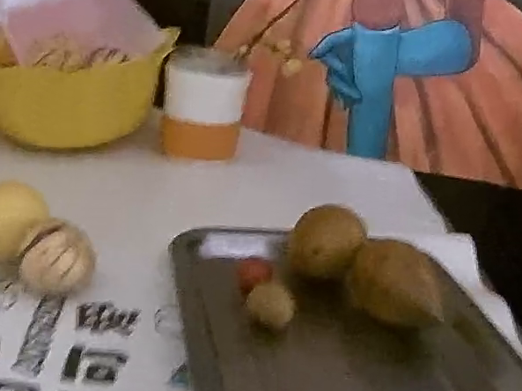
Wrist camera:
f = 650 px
Input: Suppose the orange-and-white cup gets carried past the small round brownish fruit seen at (x=320, y=248) to its far side. Would it go right or left across the image?
[1] left
[2] right
Output: 2
Input: After a horizontal flip of the picture, would the yellow fruit seen at (x=3, y=212) sit further to the right or left than the small round brownish fruit seen at (x=320, y=248)?
[1] right
[2] left
Output: 1
Input: Which of the two gets the larger horizontal pixel coordinate, the yellow fruit seen at (x=3, y=212) or the orange-and-white cup?
[1] the yellow fruit
[2] the orange-and-white cup
Output: 2
Input: If this image loads line by line from the bottom up, which of the orange-and-white cup or the yellow fruit seen at (x=3, y=212) appears on screen first?
[1] the yellow fruit
[2] the orange-and-white cup
Output: 1
Input: A shout from the camera bounces off each object. Which of the orange-and-white cup or the yellow fruit seen at (x=3, y=212) sends its echo back quicker?
[1] the orange-and-white cup
[2] the yellow fruit
Output: 2
Input: Suppose both were swapped for identical balls at the same spots. Which ball would appear larger, the orange-and-white cup or the yellow fruit seen at (x=3, y=212)?
[1] the yellow fruit
[2] the orange-and-white cup
Output: 1
